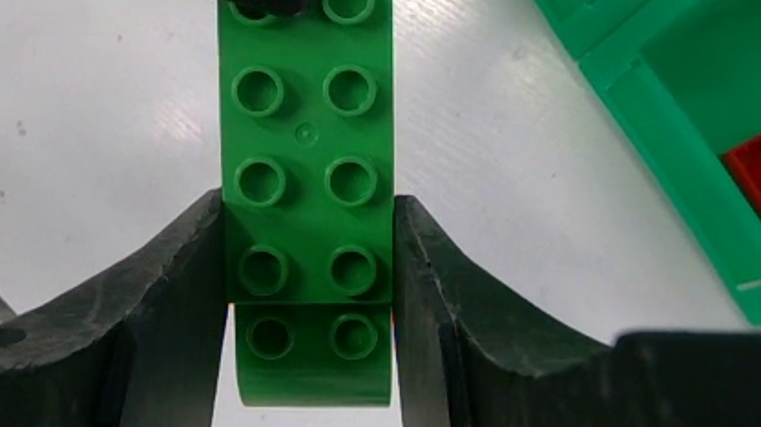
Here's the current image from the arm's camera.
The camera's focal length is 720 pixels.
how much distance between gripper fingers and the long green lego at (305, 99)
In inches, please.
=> 1.3
